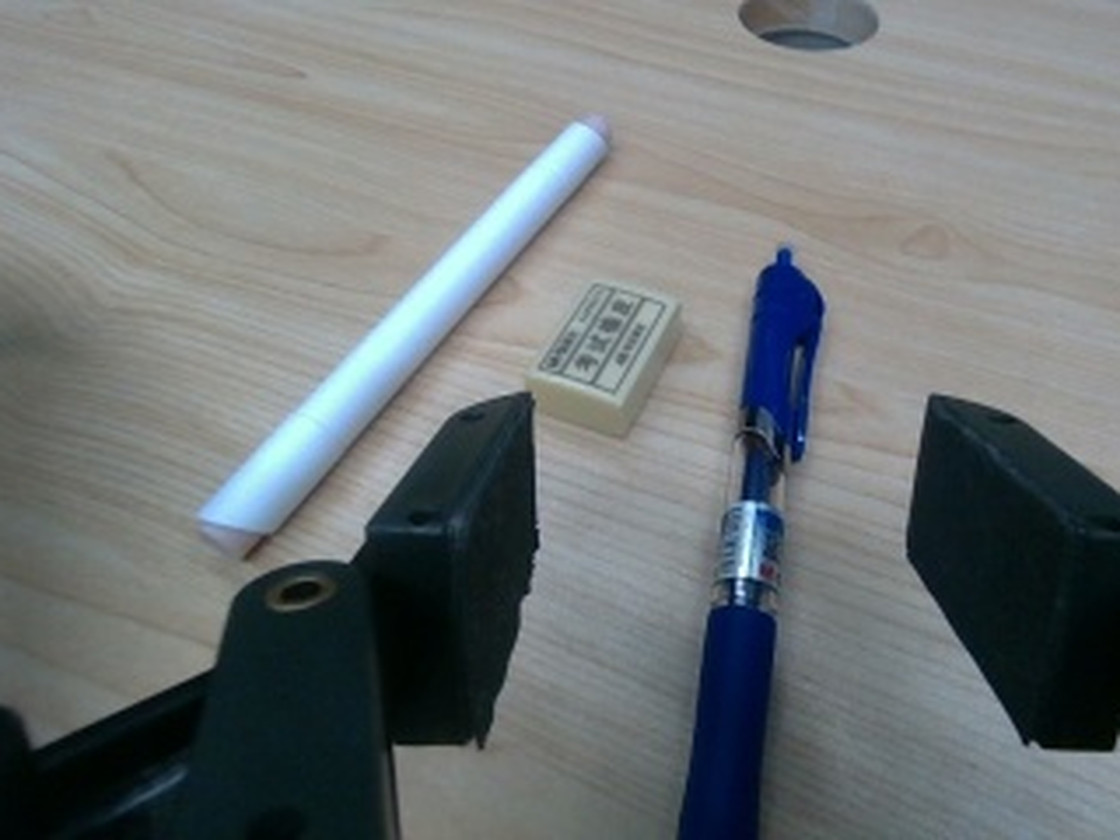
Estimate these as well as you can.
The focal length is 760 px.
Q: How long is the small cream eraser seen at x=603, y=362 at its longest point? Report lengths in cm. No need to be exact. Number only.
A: 3
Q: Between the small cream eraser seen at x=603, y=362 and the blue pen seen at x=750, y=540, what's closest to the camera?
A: blue pen
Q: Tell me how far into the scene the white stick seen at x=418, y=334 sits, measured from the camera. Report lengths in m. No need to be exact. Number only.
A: 0.17
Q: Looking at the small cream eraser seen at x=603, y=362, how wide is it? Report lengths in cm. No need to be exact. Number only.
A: 2
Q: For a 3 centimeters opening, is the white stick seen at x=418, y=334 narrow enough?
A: yes
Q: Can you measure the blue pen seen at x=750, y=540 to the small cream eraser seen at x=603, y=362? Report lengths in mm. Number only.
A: 48
